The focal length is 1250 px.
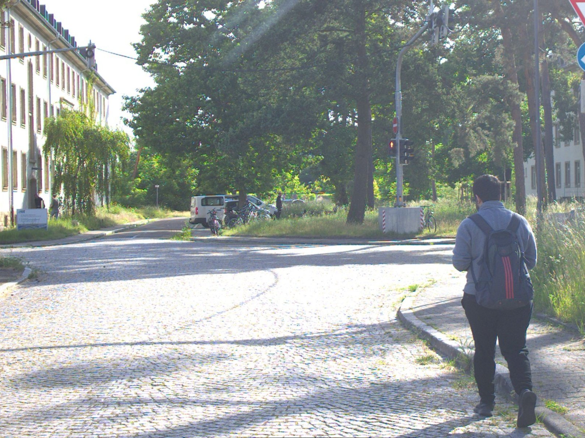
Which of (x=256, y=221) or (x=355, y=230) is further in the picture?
(x=256, y=221)

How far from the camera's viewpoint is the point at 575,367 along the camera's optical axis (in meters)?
10.6

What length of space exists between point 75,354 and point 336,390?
3577mm

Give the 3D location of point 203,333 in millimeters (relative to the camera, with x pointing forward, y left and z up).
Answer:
(14478, 1030, -1311)

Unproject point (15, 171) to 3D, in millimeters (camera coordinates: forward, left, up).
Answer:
(63152, 13915, 2406)

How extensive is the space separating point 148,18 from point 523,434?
2374 inches

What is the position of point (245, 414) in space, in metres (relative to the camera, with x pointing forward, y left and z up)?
(9.00, 0.34, -1.39)

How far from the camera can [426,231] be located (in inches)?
1724

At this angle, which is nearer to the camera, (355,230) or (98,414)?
(98,414)

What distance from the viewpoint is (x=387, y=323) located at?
1600cm

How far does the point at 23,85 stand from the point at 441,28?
31.8 meters

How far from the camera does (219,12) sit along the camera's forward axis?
66.6 meters

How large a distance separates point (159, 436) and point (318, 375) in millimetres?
3090

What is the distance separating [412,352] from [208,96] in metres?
54.8

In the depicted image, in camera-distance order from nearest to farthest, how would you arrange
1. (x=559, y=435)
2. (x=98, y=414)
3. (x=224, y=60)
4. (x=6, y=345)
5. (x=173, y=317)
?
(x=559, y=435) → (x=98, y=414) → (x=6, y=345) → (x=173, y=317) → (x=224, y=60)

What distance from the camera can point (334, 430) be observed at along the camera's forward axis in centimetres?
836

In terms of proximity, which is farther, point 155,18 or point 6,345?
point 155,18

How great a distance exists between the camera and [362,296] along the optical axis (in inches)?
784

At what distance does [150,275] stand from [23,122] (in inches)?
1619

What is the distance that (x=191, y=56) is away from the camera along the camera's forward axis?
2605 inches

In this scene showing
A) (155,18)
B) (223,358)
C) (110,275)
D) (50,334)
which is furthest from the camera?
(155,18)

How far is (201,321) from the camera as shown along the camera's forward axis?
15729 mm

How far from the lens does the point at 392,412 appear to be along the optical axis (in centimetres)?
903
